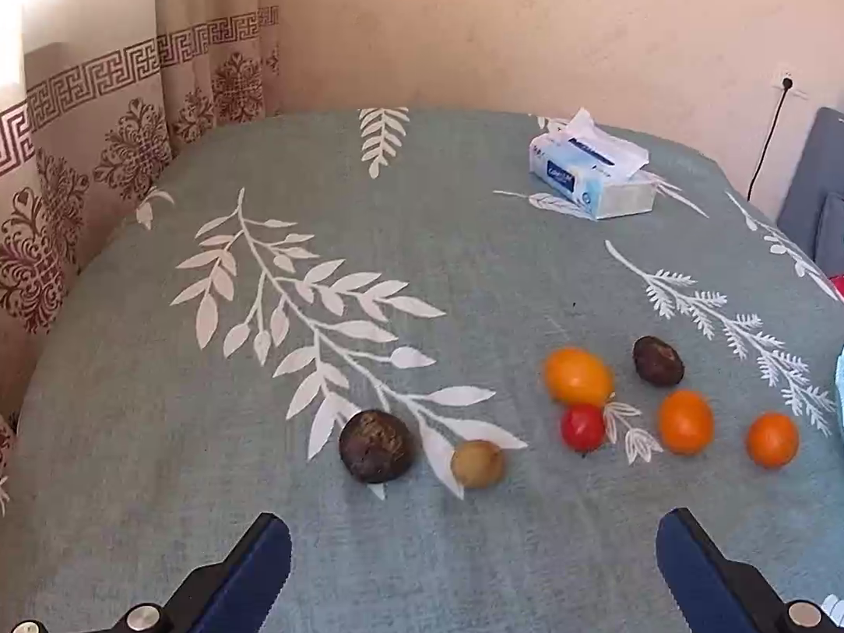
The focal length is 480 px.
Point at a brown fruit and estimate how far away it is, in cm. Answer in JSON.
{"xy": [376, 445], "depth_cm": 24.7}
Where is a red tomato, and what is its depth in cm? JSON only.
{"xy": [584, 431], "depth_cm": 27.3}
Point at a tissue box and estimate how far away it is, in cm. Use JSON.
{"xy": [592, 167], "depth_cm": 46.1}
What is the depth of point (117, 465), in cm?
21.9
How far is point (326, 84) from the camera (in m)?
1.009
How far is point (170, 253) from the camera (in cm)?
35.1
